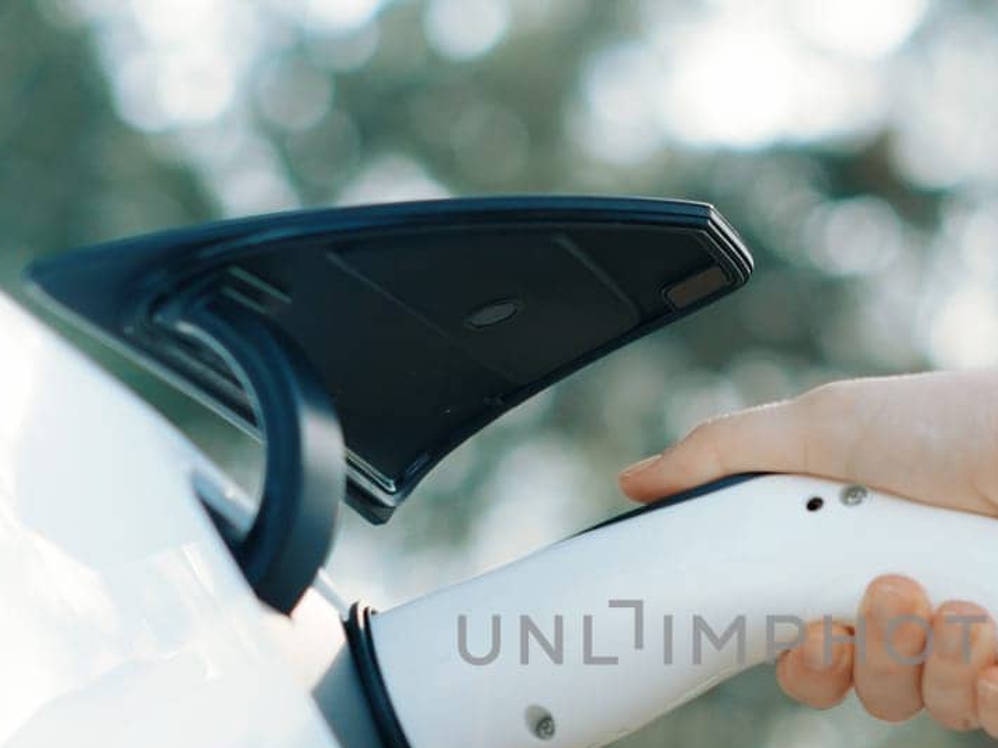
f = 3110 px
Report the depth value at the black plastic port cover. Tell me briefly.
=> About 81.5 centimetres.
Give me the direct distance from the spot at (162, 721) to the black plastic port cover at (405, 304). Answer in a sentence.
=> They're about 18.6 centimetres apart.
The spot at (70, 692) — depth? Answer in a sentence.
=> The depth is 64.8 centimetres.
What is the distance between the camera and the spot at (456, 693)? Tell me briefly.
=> Approximately 82.7 centimetres.
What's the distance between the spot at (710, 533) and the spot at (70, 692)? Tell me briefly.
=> 28.1 centimetres or so.
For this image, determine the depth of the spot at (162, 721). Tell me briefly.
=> Depth: 66.6 centimetres.
